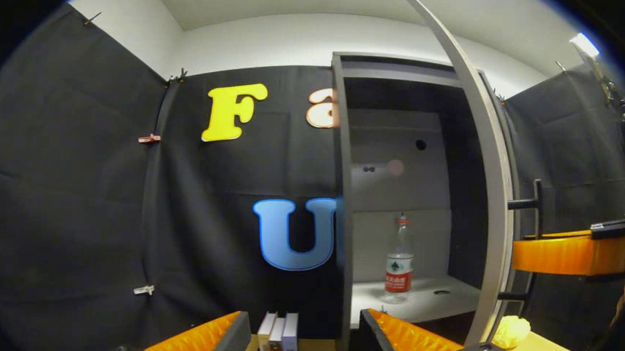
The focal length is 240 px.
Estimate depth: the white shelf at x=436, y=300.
It's 0.409 m away.
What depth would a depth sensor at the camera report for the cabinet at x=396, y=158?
About 0.692 m.
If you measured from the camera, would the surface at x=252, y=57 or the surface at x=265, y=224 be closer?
Pretty sure it's the surface at x=265, y=224.
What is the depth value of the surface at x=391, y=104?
Its depth is about 0.655 m.
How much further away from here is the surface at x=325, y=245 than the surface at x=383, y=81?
by 0.306 m
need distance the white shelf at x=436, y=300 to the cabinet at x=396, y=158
~0.477 m
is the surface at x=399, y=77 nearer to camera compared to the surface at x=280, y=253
yes
